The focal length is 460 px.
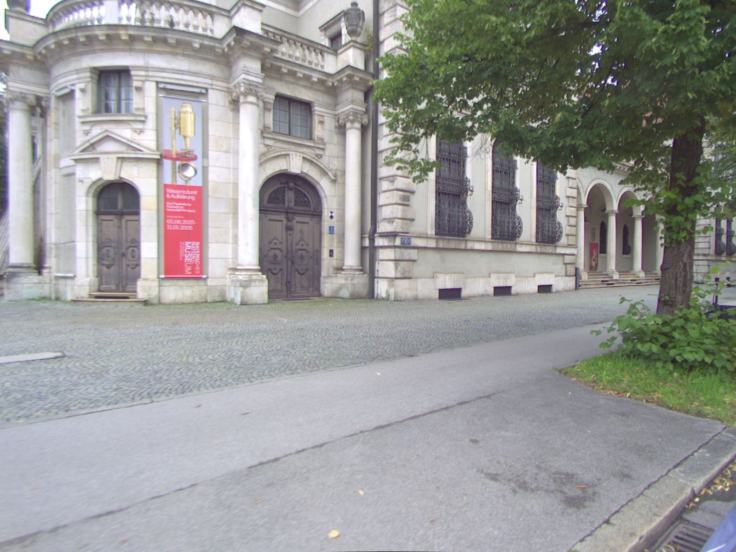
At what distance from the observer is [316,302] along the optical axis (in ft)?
45.3

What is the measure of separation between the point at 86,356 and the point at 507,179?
15655 mm

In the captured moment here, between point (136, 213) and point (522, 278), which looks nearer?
point (136, 213)

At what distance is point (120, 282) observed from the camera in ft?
43.6

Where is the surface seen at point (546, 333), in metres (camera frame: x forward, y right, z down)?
(8.73, 3.48, 1.08)

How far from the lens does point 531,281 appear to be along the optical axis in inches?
742

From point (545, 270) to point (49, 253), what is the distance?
1823 cm

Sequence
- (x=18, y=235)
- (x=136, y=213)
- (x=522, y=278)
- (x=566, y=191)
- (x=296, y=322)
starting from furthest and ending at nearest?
(x=566, y=191) > (x=522, y=278) > (x=18, y=235) > (x=136, y=213) > (x=296, y=322)

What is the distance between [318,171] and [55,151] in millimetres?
7711

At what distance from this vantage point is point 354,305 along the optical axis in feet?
43.9

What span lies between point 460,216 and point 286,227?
6.26 meters

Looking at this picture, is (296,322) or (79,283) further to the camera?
(79,283)

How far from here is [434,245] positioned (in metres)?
15.5

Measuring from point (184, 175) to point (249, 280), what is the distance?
339 cm

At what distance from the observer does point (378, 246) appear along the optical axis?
49.6 ft

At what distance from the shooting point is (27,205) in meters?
14.2

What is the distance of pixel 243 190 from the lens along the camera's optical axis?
42.6 feet

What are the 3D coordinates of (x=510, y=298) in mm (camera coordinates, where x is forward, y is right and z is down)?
(16405, 5203, 801)

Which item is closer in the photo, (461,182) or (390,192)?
(390,192)

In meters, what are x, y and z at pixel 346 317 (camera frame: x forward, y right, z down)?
(11.25, -0.52, 0.98)

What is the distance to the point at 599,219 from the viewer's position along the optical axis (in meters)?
32.8

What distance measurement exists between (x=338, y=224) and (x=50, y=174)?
8914 mm

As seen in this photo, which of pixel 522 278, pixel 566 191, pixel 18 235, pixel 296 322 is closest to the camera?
pixel 296 322
